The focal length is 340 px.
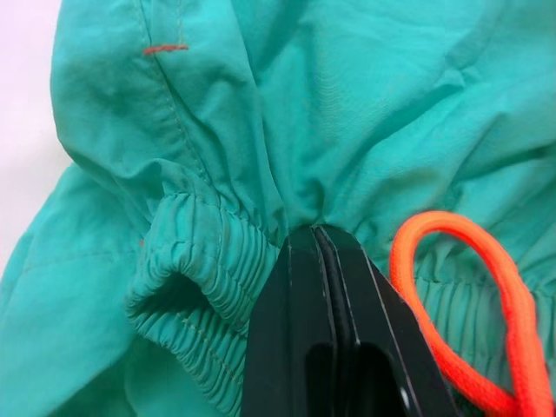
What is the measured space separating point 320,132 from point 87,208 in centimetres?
7.3

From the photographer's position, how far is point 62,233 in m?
0.100

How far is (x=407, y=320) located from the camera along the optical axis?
0.062 metres

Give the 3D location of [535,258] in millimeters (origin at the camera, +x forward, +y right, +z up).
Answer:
(90, 68, -14)

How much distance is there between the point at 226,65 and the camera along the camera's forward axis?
0.085 meters

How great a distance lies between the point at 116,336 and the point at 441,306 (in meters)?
0.085

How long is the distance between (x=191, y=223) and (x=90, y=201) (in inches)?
1.65

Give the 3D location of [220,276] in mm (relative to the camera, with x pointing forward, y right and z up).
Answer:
(80, -14, -16)

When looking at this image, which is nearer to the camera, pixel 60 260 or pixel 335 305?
pixel 335 305

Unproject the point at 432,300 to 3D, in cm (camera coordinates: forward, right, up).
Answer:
(9.0, 4.1, -2.4)

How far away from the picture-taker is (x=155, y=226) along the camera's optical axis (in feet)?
0.272

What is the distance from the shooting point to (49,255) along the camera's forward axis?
9.7cm

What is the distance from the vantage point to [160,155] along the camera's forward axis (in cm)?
9.0

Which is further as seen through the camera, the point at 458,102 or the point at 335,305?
the point at 458,102

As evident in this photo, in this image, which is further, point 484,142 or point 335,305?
point 484,142

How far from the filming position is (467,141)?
3.47 inches

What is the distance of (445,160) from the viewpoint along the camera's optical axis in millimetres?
87

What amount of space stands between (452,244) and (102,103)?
9.7 centimetres

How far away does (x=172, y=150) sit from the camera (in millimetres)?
90

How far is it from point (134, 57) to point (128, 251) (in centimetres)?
5.2
